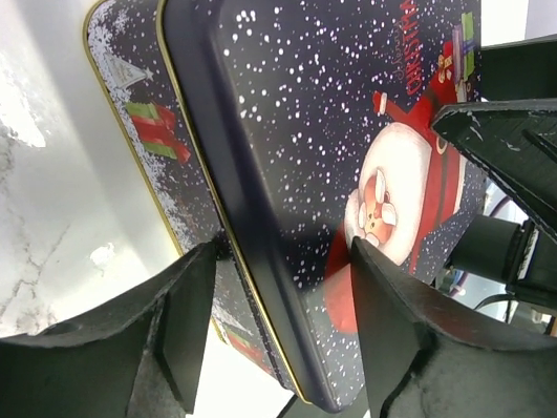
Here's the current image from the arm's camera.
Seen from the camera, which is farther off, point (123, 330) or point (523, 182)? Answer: point (523, 182)
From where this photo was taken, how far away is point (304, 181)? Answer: 12.2cm
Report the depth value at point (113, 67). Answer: 12.0cm
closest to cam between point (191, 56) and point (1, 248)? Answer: point (191, 56)
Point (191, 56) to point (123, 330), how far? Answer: 6.0cm
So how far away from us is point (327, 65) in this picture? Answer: 11.9cm
